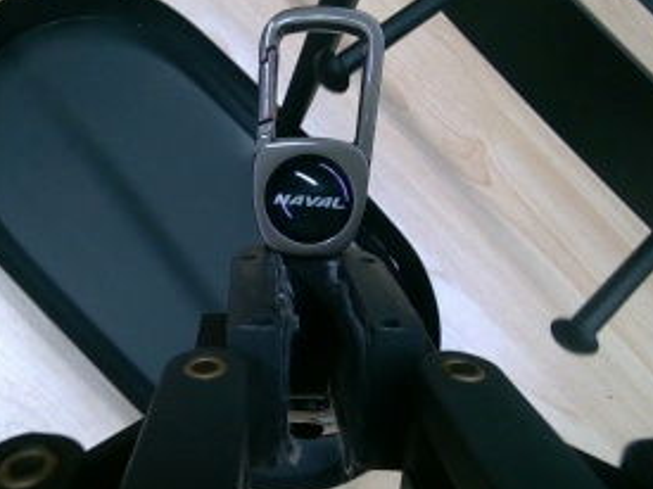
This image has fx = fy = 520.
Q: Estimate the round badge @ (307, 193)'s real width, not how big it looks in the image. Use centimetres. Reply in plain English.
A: About 1.5 centimetres, judging by the image.
